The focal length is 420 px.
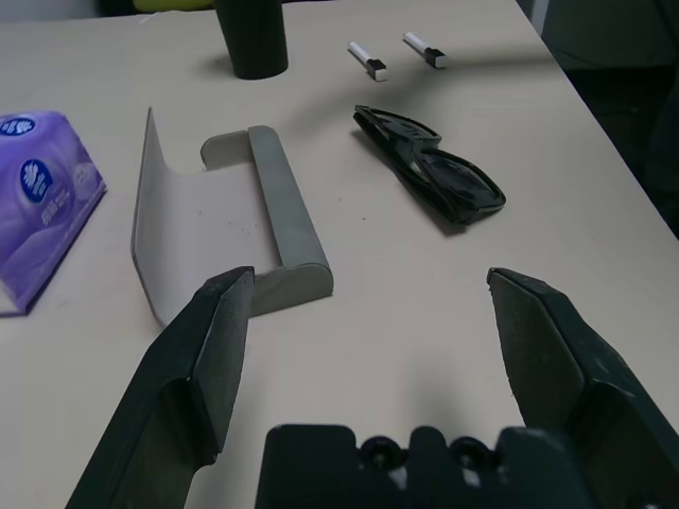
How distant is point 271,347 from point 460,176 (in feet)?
0.492

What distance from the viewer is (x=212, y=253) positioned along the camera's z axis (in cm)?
24.3

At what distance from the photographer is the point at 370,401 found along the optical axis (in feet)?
0.549

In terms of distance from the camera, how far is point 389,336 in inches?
7.46

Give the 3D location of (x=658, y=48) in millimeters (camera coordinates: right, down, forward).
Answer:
(1342, -879, 1755)

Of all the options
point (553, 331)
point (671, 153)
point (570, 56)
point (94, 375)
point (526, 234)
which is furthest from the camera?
point (570, 56)

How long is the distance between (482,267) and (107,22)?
2.734 feet

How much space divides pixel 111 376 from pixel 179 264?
7.2 centimetres

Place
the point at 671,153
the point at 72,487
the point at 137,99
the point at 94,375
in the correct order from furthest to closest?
the point at 671,153 → the point at 137,99 → the point at 94,375 → the point at 72,487

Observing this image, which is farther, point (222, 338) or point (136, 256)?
point (136, 256)

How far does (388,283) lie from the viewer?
0.213 meters

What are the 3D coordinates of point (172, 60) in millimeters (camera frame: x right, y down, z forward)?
(-215, -250, 529)

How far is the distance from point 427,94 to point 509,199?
169 millimetres

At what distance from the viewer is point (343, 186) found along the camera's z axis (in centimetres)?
28.2

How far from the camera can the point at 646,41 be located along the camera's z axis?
5.714 ft

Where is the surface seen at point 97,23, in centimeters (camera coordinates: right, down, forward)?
(-43.7, -41.6, 73.9)

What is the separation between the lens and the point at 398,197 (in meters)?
0.265

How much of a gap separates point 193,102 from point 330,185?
22.2 cm

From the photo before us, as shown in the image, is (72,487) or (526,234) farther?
(526,234)

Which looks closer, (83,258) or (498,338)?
(498,338)

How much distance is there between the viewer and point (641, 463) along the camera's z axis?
0.067 metres

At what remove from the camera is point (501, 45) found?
45.2 centimetres

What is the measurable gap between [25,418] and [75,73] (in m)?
0.502
